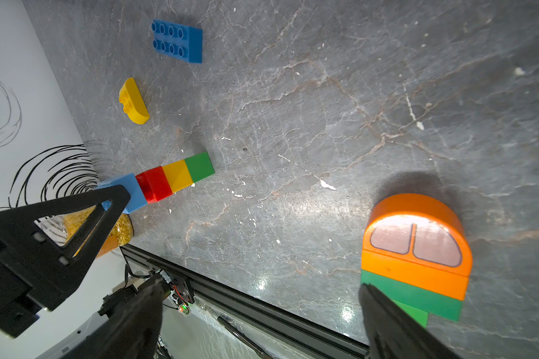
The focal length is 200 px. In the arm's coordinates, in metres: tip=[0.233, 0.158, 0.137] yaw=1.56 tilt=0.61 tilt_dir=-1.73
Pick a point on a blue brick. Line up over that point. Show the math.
Blue brick: pixel (178, 42)
Spot straight below the gripper: (340, 193)
Gap right in the image: about -0.188 m
Gap up in the image: about 0.132 m
Image right, in the arm's axes = (cos(yaw), sin(yaw)) = (cos(1.56), sin(1.56)) = (0.011, 1.000)
Image up, in the arm's axes = (-sin(yaw), cos(yaw)) = (-1.000, 0.011)
Move = gap right * image right + gap up * image up = -0.188 * (0.011, 1.000) + 0.132 * (-1.000, 0.011) = (-0.134, -0.187) m
New position = tip + move = (0.233, 0.158) + (-0.134, -0.187) = (0.099, -0.029) m
Length of the move = sqrt((-0.134)^2 + (-0.187)^2) = 0.230 m
Already lined up (within 0.02 m)? 0.230 >= 0.02, so no
